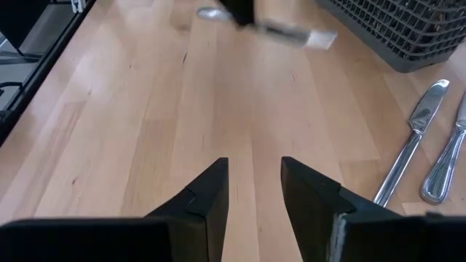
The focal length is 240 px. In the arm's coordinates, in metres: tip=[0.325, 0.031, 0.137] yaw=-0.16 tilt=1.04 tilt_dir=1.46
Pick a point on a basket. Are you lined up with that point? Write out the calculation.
Basket: at (411, 30)
Going straight down, the gripper lands at: (257, 244)
Offset right in the image ≈ 0.206 m
Offset up in the image ≈ 0.226 m
Image right, in the arm's axes = (cos(yaw), sin(yaw)) = (cos(-0.16), sin(-0.16)) = (0.987, -0.159)
Image up, in the arm's axes = (-sin(yaw), cos(yaw)) = (0.159, 0.987)
Move = offset right * image right + offset up * image up = 0.206 * (0.987, -0.159) + 0.226 * (0.159, 0.987) = (0.239, 0.190) m
Goal = tip + move = (0.325, 0.031) + (0.239, 0.190) = (0.564, 0.221) m
Distance to move = sqrt(0.239^2 + 0.190^2) = 0.305 m
Lined up (within 0.02 m)? 0.305 >= 0.02, so no
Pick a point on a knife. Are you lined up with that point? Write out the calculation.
Knife: at (427, 106)
Going straight down, the gripper lands at: (257, 244)
Offset right in the image ≈ 0.220 m
Offset up in the image ≈ 0.152 m
Image right, in the arm's axes = (cos(yaw), sin(yaw)) = (cos(-0.16), sin(-0.16)) = (0.987, -0.159)
Image up, in the arm's axes = (-sin(yaw), cos(yaw)) = (0.159, 0.987)
Move = offset right * image right + offset up * image up = 0.220 * (0.987, -0.159) + 0.152 * (0.159, 0.987) = (0.241, 0.115) m
Goal = tip + move = (0.325, 0.031) + (0.241, 0.115) = (0.566, 0.146) m
Distance to move = sqrt(0.241^2 + 0.115^2) = 0.267 m
Lined up (within 0.02 m)? 0.267 >= 0.02, so no
